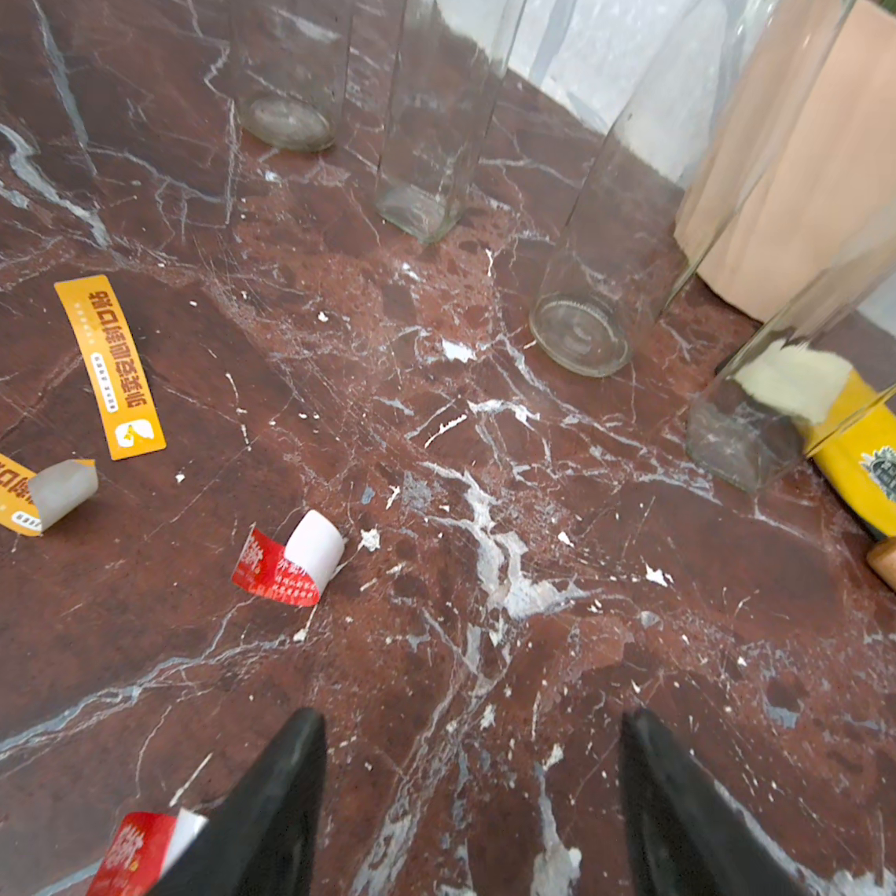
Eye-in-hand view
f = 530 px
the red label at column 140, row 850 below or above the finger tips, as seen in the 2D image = below
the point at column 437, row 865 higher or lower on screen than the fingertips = lower
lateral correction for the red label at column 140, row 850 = left
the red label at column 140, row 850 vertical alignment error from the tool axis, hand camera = 84 mm down
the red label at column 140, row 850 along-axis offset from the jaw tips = 23 mm
